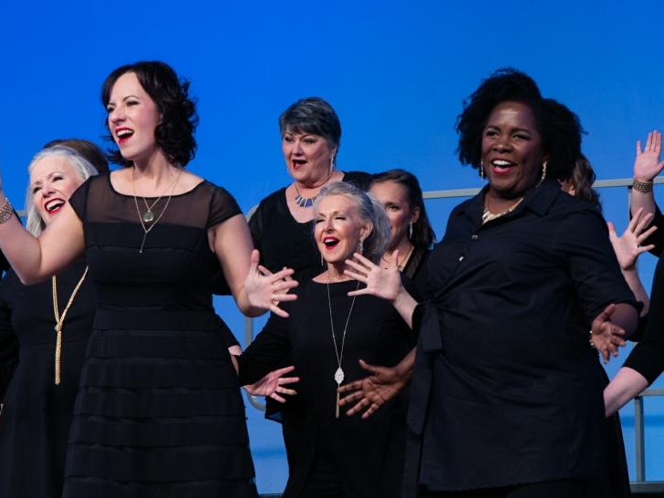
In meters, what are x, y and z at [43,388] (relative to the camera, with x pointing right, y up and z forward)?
(-0.96, -0.46, 9.19)

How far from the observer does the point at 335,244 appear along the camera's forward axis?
912 centimetres

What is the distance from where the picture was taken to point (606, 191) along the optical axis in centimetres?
1164

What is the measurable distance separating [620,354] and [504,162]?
167 inches

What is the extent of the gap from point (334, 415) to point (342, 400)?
0.73 metres

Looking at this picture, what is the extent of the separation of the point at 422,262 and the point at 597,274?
10.9 ft

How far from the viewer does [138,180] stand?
310 inches

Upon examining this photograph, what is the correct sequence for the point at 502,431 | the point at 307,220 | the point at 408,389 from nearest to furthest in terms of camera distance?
1. the point at 502,431
2. the point at 408,389
3. the point at 307,220

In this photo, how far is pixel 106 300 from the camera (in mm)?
7612

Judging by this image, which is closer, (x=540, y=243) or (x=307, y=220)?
(x=540, y=243)

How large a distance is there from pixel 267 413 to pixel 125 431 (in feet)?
6.33

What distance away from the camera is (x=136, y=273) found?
7510mm

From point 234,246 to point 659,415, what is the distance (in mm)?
5335

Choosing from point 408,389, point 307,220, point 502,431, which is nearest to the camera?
point 502,431

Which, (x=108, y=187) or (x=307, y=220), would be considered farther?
(x=307, y=220)

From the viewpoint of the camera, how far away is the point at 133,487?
24.2 ft

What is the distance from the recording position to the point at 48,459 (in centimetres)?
908

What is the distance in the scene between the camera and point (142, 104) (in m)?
7.80

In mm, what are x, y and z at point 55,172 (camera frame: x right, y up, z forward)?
(-928, 255, 9292)

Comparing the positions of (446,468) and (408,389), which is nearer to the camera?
(446,468)

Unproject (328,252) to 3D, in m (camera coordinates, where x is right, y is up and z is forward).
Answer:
(-0.01, -0.01, 9.12)

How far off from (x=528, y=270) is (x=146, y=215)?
1.16 metres

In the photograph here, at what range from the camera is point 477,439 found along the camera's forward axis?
276 inches
